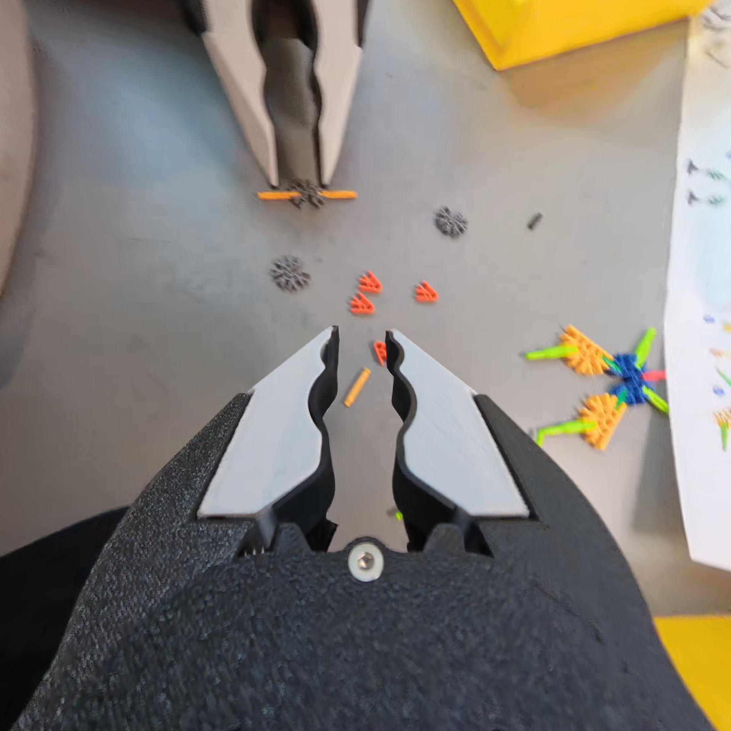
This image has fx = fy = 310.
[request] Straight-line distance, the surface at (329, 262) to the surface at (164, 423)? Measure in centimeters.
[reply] 13.6
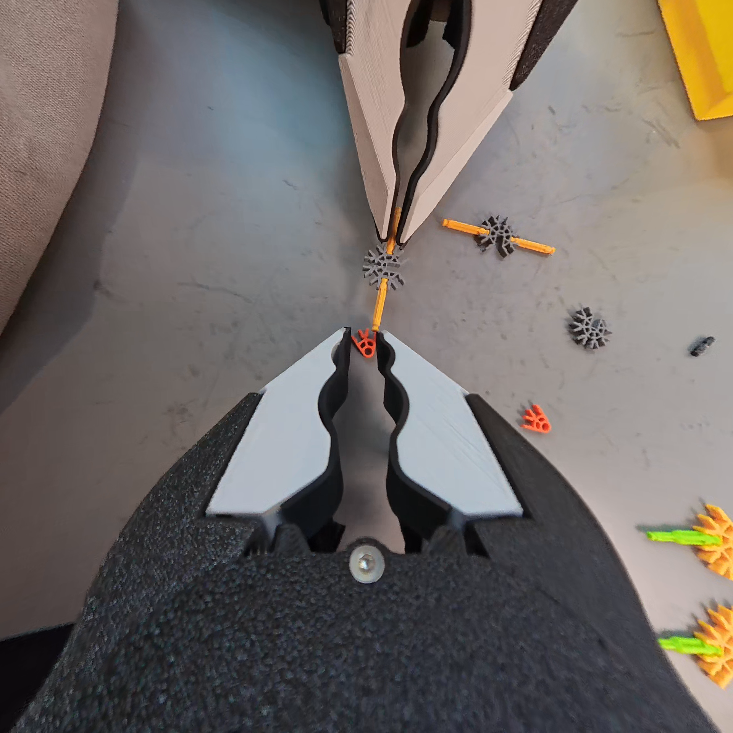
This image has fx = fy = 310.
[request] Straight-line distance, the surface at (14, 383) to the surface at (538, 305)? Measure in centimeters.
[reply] 25.8
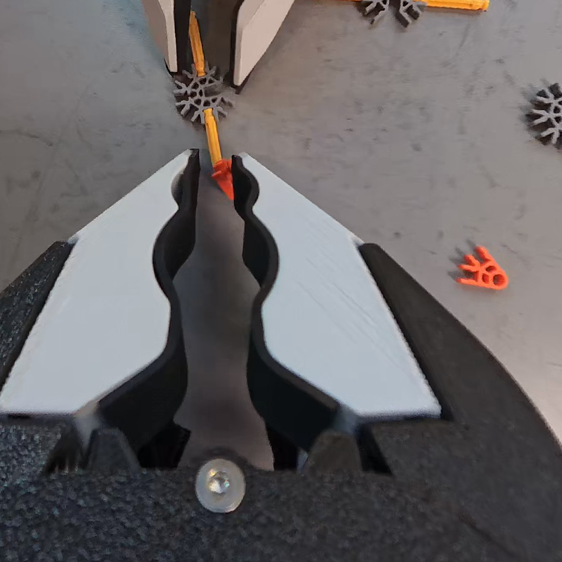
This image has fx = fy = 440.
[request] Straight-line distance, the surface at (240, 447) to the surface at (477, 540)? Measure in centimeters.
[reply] 11.2
